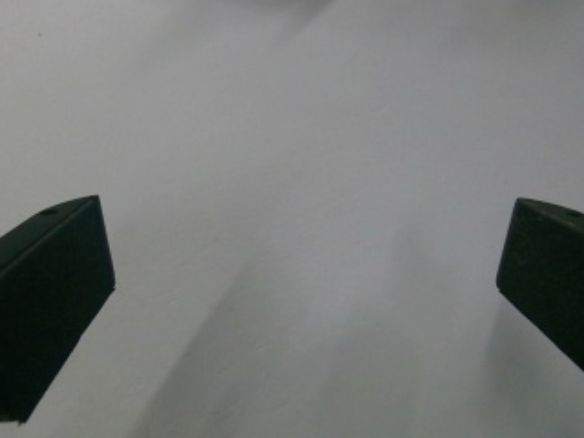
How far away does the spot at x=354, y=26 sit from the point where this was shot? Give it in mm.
215 millimetres
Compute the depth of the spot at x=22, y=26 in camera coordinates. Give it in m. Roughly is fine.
0.25 metres
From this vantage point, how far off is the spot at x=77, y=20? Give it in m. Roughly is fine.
0.25 metres
